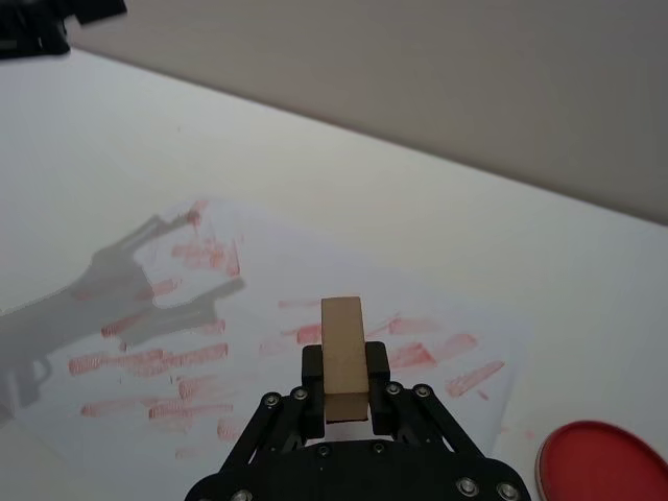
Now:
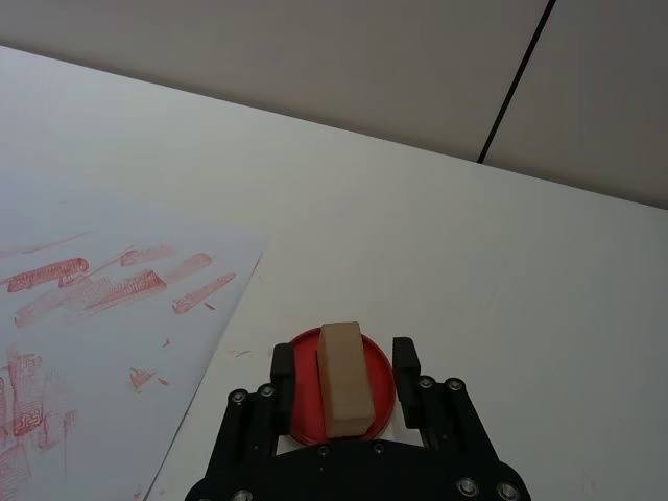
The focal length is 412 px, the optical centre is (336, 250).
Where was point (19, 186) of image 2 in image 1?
[294, 239]
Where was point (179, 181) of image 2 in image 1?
[430, 250]
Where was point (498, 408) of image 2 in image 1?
out of view
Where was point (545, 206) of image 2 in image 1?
out of view
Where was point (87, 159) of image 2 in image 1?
[346, 218]
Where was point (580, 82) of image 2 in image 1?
out of view
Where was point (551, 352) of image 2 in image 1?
out of view
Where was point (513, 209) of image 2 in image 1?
out of view
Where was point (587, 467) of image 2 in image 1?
out of view
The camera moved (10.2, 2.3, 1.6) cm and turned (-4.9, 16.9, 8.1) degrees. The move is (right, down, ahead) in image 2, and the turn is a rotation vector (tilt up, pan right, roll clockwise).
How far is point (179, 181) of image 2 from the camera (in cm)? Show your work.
In image 1: (430, 250)
Lens distortion: small
With the camera's turn undone = (430, 250) rotated by (4.9, -16.9, -8.1) degrees = (304, 210)
Shift in x = 304 − 179 = 125 px
Pixels from centre = 304 − 336 = -32 px
Depth = (focal length × move right − pixels from centre × move ahead) / shift = (412 × 10.2 − (-32) × 1.6) / 125 = (4202.4 − (-51.2)) / 125 = 4253.6 / 125 = 34.0 cm
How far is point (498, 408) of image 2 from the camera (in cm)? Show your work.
In image 1: out of view, so can't triangulate
Depth by eye ≈ 23.8 cm
